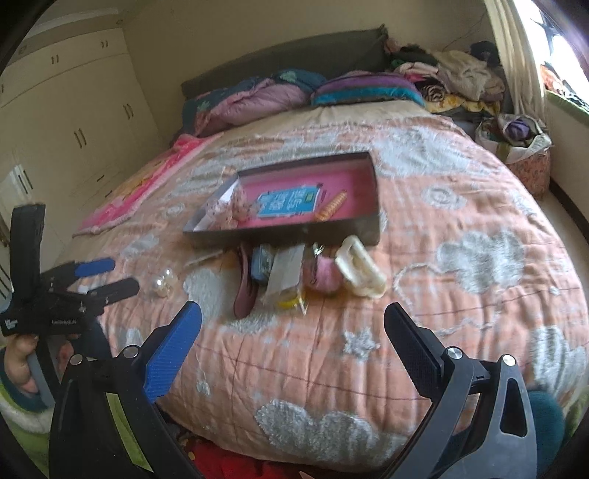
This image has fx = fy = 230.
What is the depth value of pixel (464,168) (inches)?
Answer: Around 13.3 in.
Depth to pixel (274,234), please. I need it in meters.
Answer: Roughly 0.291 m.
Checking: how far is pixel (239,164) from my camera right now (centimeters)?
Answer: 61.5 cm from the camera.
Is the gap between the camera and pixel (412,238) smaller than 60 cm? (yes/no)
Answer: Yes
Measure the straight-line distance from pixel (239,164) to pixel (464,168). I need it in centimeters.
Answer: Close to 57.4 cm.
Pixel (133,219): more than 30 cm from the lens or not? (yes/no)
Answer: Yes
